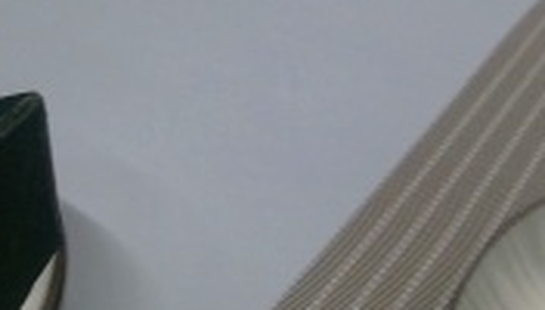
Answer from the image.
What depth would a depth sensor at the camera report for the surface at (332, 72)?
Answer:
about 35.4 cm
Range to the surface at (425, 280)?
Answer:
about 24.8 cm
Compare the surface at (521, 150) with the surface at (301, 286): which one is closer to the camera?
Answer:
the surface at (301, 286)
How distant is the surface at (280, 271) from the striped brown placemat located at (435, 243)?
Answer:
about 6.0 cm
